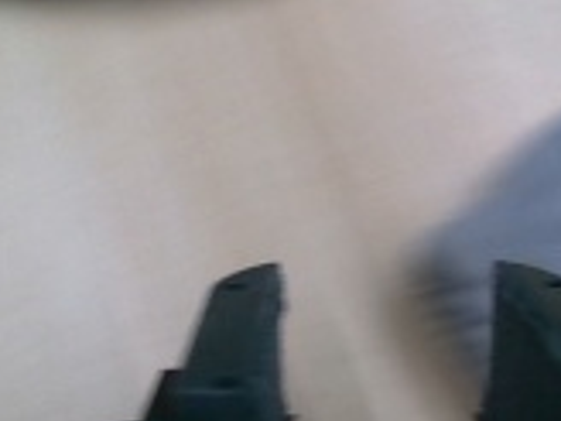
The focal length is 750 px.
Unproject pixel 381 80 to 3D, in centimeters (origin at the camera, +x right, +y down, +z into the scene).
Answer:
(2.7, -3.4, 19.9)

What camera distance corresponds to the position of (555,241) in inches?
7.03

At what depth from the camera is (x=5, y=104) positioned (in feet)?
0.63

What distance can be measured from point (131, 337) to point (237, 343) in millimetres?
89

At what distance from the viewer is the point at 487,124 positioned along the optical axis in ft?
0.64

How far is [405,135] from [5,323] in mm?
106

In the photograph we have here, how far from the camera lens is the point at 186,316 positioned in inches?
6.61

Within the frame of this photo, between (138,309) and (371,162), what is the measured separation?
67 millimetres

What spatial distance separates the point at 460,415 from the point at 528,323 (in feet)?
0.28

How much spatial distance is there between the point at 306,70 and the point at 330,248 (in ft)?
0.17

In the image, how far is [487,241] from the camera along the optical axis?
17.7 cm

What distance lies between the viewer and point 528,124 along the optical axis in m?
0.20

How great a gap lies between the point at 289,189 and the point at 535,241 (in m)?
0.06

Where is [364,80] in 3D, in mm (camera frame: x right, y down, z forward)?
(22, -34, 198)

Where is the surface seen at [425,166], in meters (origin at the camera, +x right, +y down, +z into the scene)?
(0.037, -0.011, 0.188)

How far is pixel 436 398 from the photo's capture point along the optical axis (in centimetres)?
16.2

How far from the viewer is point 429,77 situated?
0.20 metres

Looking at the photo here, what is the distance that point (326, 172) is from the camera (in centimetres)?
18.5
